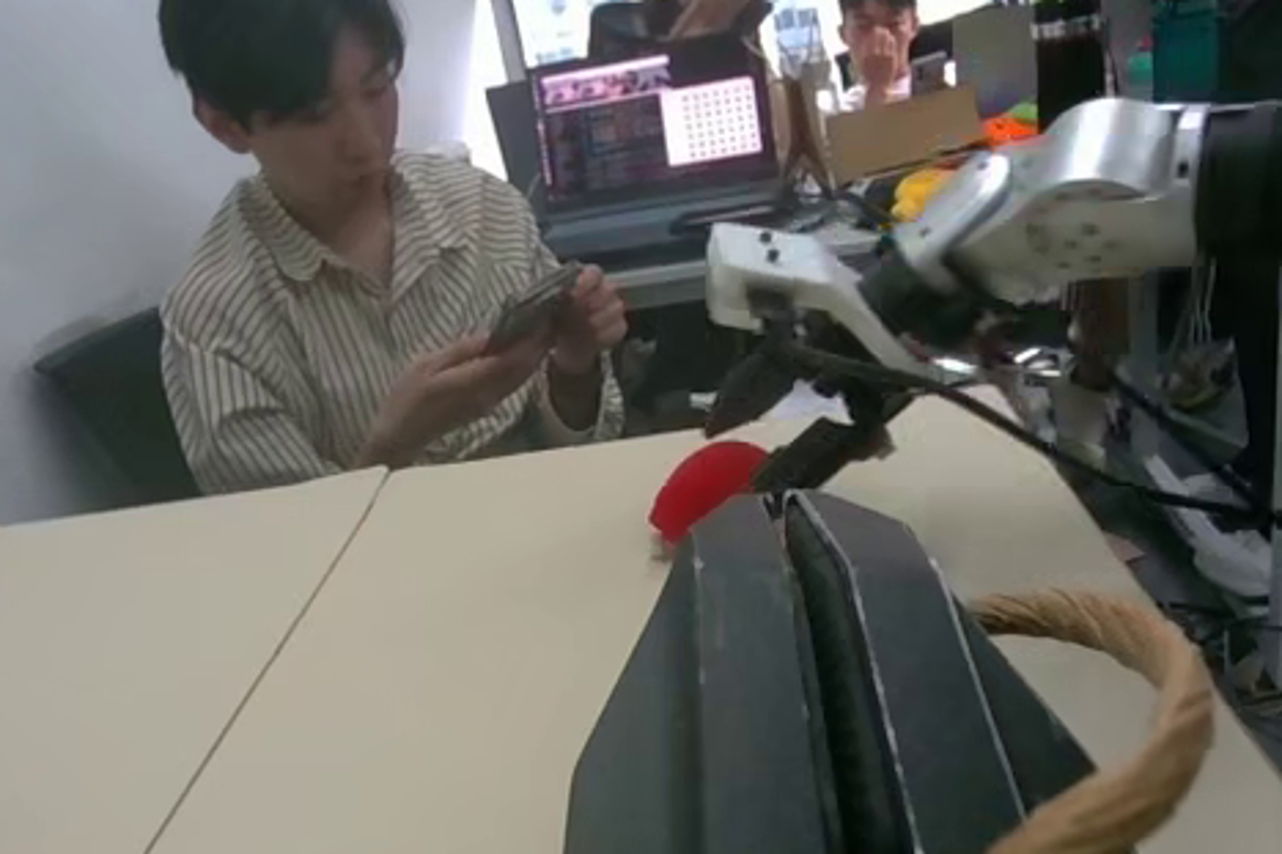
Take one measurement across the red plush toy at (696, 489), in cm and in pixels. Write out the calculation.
Actual span ≈ 6.5 cm
Endpoints: (651, 522), (755, 446)
Apparent span = √((755 - 651)² + (522 - 446)²) = 129 px
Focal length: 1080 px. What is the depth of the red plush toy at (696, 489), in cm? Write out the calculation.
Distance from the camera = focal length · actual span / apparent span = 1080 · 6.5 / 129 = 54.4 cm
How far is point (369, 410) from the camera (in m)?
1.029
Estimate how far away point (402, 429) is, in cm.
93.0
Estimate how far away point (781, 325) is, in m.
0.454
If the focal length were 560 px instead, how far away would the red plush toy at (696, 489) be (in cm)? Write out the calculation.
Distance from the camera = focal length · actual span / apparent span = 560 · 6.5 / 129 = 28.2 cm
